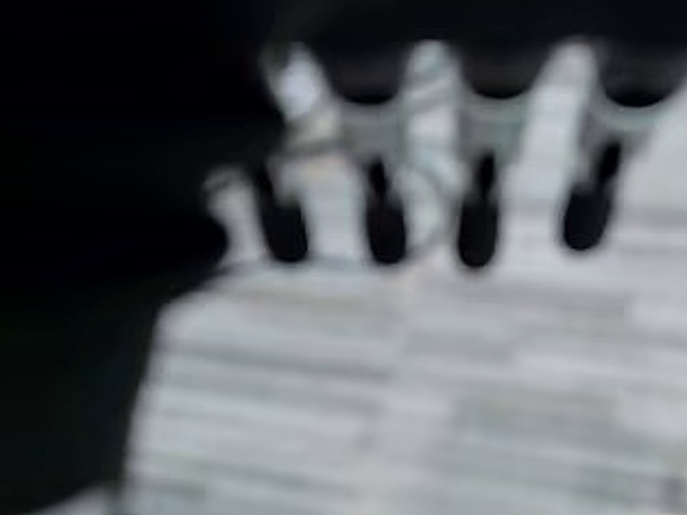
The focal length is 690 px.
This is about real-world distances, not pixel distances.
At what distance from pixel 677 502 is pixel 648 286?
8.48 inches

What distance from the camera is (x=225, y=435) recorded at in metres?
0.697

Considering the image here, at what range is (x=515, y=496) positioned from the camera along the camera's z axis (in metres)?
0.566

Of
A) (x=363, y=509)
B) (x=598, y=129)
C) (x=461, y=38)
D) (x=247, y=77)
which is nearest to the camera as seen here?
(x=247, y=77)

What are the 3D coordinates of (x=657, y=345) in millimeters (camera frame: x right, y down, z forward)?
(291, 79, 601)

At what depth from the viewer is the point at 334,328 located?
2.396 feet

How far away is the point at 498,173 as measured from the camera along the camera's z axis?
16.3 cm

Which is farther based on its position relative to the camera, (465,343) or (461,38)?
(465,343)

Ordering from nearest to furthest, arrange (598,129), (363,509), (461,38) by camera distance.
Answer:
(461,38) → (598,129) → (363,509)

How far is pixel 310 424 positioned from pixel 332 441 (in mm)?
31

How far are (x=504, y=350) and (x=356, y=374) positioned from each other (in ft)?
0.499

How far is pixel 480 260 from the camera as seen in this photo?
18.4 cm

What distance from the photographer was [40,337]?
72 mm

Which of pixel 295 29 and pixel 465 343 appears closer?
pixel 295 29

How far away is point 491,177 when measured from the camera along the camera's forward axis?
16.4cm

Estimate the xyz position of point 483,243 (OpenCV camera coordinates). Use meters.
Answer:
(0.036, -0.004, 0.178)

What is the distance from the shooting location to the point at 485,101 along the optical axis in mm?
141

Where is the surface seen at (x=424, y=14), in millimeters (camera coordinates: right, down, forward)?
(10, -30, 91)

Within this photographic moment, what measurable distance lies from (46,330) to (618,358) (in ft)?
2.007

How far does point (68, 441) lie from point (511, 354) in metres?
0.601

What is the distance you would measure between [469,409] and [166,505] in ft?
1.014

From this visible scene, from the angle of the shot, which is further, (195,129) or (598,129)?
(598,129)

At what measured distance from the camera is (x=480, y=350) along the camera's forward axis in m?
0.660
